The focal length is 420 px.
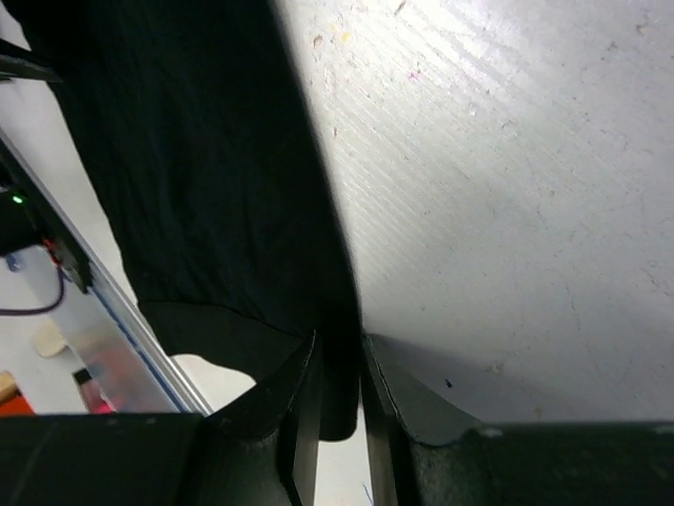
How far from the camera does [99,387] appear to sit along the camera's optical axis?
779 mm

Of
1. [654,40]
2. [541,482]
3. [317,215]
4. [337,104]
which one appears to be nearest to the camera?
[541,482]

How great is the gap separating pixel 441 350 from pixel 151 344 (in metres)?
0.319

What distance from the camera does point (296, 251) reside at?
0.493ft

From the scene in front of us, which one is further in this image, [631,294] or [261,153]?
[261,153]

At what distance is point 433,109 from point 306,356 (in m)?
0.071

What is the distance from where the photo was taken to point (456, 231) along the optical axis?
0.107 metres

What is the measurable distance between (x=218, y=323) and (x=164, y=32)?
0.137 meters

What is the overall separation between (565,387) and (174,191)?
0.171 m

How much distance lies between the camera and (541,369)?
4.23 inches

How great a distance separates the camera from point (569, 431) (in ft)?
0.109

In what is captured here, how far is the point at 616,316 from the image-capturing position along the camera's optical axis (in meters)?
0.089

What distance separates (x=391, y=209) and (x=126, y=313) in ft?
1.134

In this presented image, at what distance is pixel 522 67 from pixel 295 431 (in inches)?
3.09

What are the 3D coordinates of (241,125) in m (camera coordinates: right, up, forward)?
(-0.035, 0.045, 0.140)

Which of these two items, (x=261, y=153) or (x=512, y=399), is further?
(x=261, y=153)

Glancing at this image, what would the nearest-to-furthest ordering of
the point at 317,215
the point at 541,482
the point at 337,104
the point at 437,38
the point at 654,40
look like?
the point at 541,482, the point at 654,40, the point at 437,38, the point at 337,104, the point at 317,215

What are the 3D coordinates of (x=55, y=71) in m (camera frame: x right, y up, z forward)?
(-0.142, 0.092, 0.200)

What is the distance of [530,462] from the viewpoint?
0.104 feet

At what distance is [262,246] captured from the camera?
0.162 meters

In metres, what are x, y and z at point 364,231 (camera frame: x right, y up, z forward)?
(0.006, 0.009, 0.130)

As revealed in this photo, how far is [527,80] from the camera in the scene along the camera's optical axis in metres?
0.081

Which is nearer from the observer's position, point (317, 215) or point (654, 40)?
point (654, 40)
